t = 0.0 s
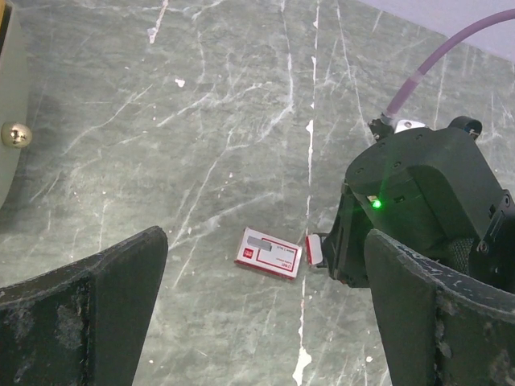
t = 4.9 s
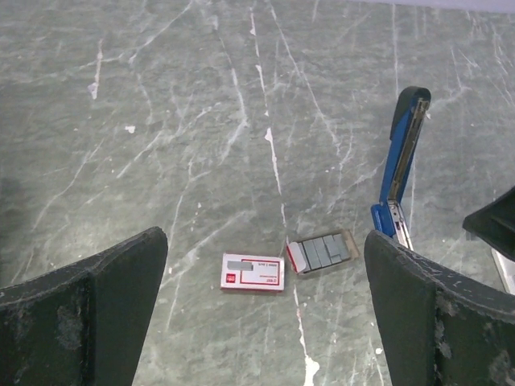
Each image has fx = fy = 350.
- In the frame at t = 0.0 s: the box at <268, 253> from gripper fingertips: 9.2 inches
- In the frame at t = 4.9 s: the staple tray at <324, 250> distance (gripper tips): 11.0 inches
